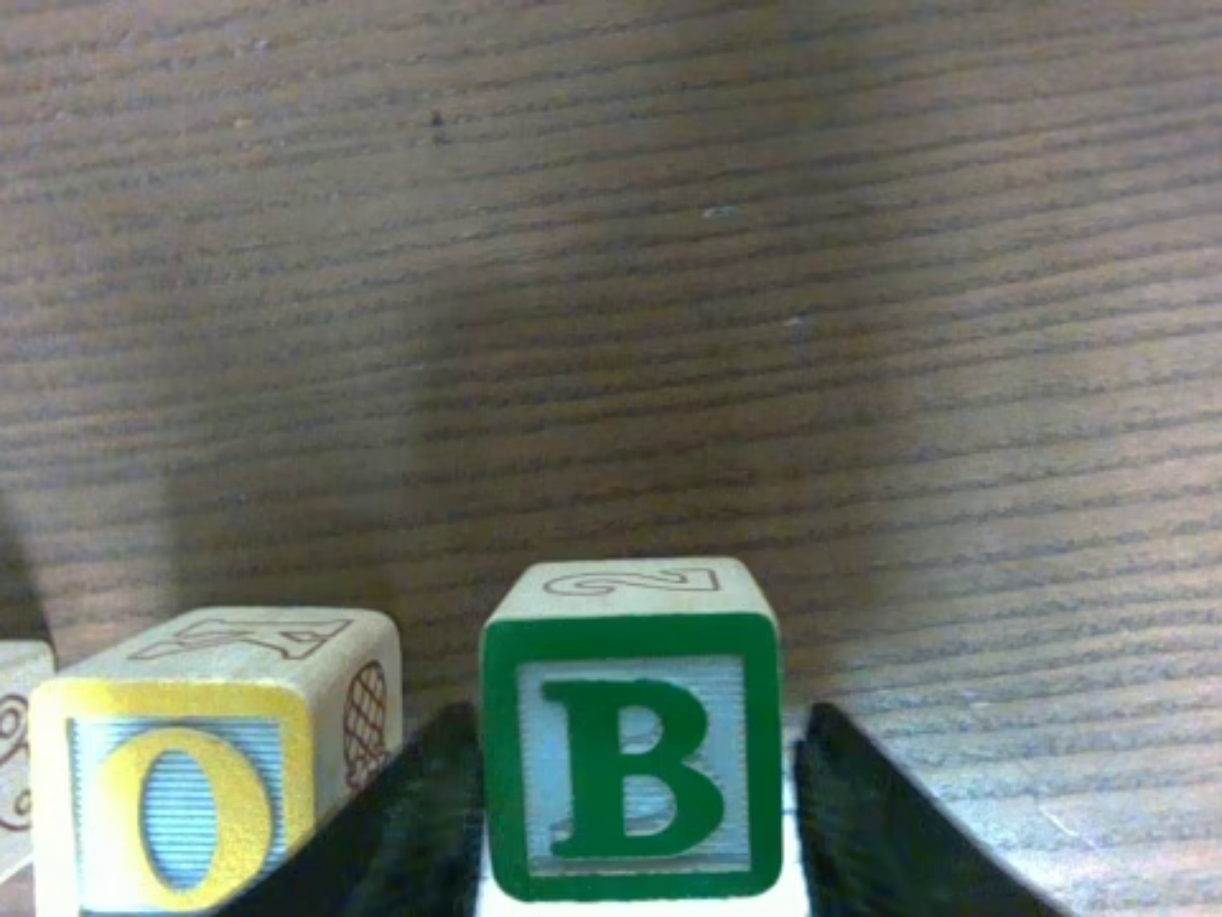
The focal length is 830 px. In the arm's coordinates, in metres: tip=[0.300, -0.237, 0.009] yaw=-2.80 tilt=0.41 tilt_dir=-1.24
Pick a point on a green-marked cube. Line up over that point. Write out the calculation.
Green-marked cube: pixel (630, 648)
Where the gripper would land: (624, 751)
Offset right in the picture: about 0.001 m
Offset up in the picture: about 0.017 m
Picture right, in the arm's axes = (cos(yaw), sin(yaw)) = (cos(-2.80), sin(-2.80)) = (-0.942, -0.335)
Picture up, in the arm's axes = (-sin(yaw), cos(yaw)) = (0.335, -0.942)
Move = offset right * picture right + offset up * picture up = 0.001 * (-0.942, -0.335) + 0.017 * (0.335, -0.942) = (0.005, -0.016) m
New position = tip + move = (0.300, -0.237) + (0.005, -0.016) = (0.305, -0.253) m
Distance to move = sqrt(0.005^2 + (-0.016)^2) = 0.017 m
Lined up already (within 0.02 m)? 0.017 < 0.02, so yes
